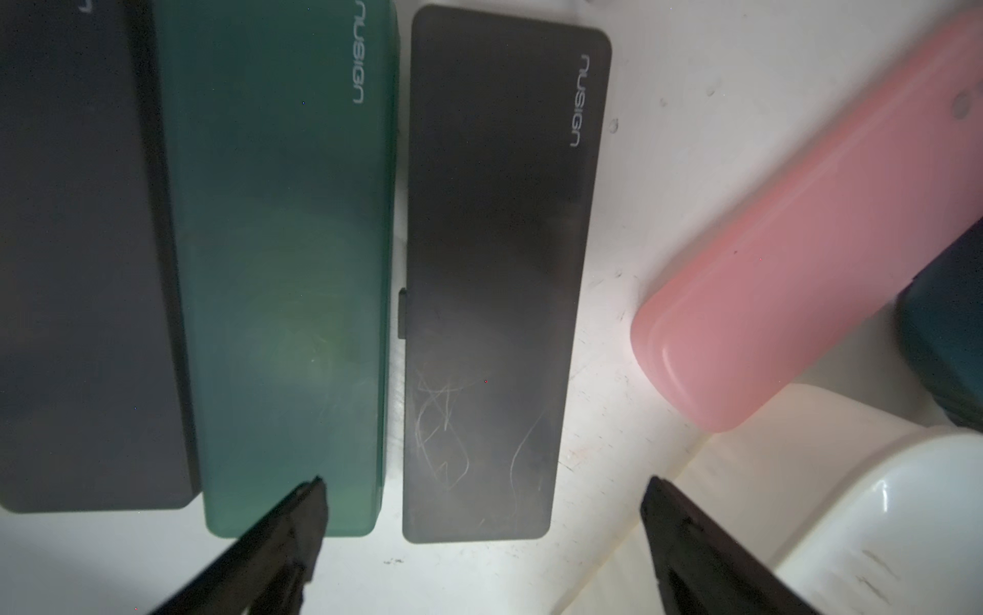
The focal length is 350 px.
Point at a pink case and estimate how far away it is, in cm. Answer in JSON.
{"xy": [834, 238], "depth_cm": 15.4}
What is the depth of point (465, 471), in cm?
15.1
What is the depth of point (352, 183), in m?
0.117
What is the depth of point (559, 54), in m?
0.117
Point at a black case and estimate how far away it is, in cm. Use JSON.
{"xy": [507, 78], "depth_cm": 11.7}
